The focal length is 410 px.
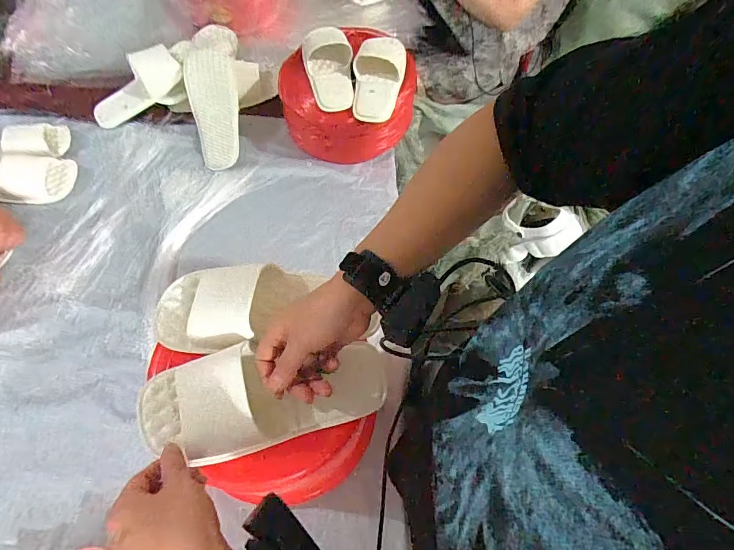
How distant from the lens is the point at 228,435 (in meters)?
0.402

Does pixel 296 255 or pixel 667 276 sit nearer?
pixel 667 276

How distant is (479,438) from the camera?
0.271 metres

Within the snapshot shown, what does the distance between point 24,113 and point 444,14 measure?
3.650 feet

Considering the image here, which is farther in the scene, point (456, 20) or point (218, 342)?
point (456, 20)

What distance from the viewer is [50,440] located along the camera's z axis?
2.113 feet

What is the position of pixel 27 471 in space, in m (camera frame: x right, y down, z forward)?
(-0.511, 0.297, 0.622)

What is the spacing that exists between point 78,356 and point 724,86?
0.918 metres

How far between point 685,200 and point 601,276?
54mm

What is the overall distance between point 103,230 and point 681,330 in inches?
36.29

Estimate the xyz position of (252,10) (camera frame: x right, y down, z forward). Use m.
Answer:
(-0.329, -0.759, 1.184)

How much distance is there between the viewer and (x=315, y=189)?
90.0 centimetres

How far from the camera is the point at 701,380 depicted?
0.191 m

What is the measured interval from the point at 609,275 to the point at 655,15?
2.170 metres

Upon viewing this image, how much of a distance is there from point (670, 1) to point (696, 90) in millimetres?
2006

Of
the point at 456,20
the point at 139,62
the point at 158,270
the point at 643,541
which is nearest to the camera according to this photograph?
the point at 643,541

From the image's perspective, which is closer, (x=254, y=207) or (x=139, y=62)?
(x=254, y=207)

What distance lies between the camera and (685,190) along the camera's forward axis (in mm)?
215

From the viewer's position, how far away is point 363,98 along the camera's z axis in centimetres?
81.5

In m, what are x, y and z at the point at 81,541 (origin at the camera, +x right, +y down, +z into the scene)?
(-0.410, 0.383, 0.593)

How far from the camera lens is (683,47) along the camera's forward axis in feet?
1.052

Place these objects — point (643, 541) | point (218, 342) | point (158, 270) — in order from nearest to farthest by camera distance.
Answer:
point (643, 541) → point (218, 342) → point (158, 270)

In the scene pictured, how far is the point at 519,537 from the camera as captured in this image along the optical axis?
20.3 centimetres
